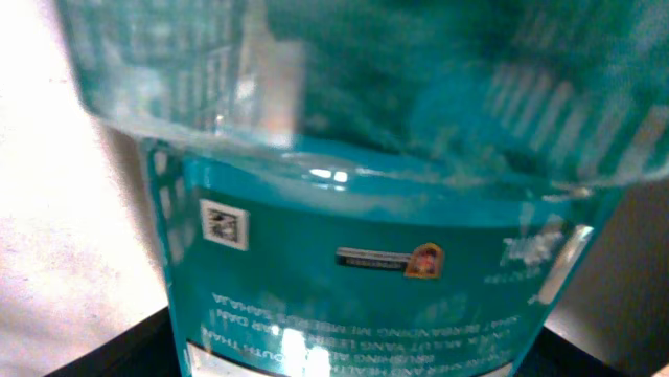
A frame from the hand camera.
[INFO] closer to camera (pixel x=650, y=311 vs pixel x=650, y=209): pixel x=650, y=209
[INFO] pixel x=650, y=209–pixel x=651, y=243 distance: 1.6 cm
[INFO] pixel x=571, y=295 depth estimate: 13.7 cm
